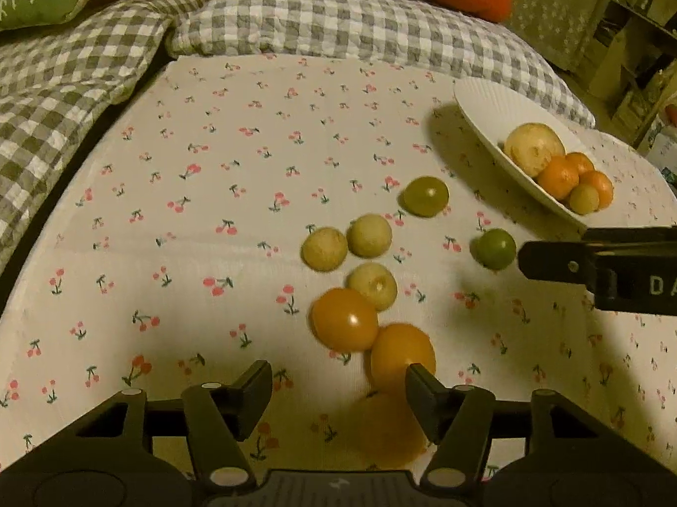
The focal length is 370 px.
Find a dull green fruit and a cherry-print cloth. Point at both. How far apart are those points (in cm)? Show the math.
Dull green fruit: at (426, 196), depth ≈ 24.0 cm
Cherry-print cloth: at (202, 205), depth ≈ 23.1 cm
Offset in the image plane ≈ 15.1 cm
Depth offset = 24.0 - 23.1 = 0.9 cm
Total distance = sqrt(offset in the image plane^2 + depth offset^2) = sqrt(15.1^2 + 0.9^2) = 15.1 cm
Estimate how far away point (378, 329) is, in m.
0.184
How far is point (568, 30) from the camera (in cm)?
147.4
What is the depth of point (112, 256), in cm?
19.8
